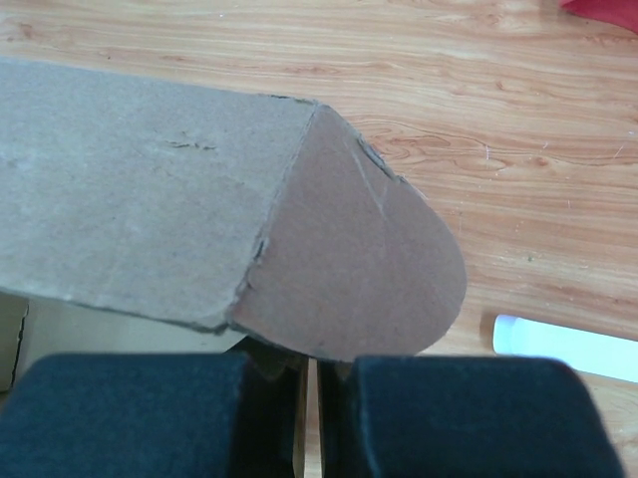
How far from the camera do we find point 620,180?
0.329 m

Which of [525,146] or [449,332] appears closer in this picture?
[449,332]

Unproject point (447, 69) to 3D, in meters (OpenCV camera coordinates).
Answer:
(0.126, -0.162, 0.371)

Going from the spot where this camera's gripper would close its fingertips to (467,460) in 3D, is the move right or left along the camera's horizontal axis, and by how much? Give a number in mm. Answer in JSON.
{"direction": "right", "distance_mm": 18}

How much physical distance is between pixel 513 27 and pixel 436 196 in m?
0.195

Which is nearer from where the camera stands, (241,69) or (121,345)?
(121,345)

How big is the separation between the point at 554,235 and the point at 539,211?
23 mm

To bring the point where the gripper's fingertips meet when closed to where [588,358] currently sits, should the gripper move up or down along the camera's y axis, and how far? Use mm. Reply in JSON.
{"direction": "down", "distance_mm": 69}

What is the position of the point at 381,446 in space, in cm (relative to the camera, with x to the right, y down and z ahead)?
(0.5, 1.6, 2.9)

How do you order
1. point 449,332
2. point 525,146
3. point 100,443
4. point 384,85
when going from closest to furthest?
1. point 100,443
2. point 449,332
3. point 525,146
4. point 384,85

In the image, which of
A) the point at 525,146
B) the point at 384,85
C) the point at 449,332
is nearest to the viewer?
the point at 449,332

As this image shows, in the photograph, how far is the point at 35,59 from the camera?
1.374 ft

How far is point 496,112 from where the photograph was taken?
1.167ft

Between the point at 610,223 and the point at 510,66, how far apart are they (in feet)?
0.556

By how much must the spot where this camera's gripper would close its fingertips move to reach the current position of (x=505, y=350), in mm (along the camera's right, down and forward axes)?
(145, 63, 132)

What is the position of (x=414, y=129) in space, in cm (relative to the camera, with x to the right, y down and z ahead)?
(9.1, -9.9, 35.8)

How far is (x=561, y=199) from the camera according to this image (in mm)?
330

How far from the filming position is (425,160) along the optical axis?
35.0 centimetres

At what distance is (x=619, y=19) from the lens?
1.178ft

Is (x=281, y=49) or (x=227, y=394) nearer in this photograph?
(x=227, y=394)

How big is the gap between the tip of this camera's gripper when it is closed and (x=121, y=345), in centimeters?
23.8

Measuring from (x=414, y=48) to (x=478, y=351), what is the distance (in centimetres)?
28.9

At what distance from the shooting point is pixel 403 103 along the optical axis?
0.366 meters

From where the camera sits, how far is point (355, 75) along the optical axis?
0.379m

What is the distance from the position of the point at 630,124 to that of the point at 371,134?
0.229m

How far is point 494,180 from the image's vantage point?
339 millimetres

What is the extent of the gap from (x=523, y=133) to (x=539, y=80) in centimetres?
5.9
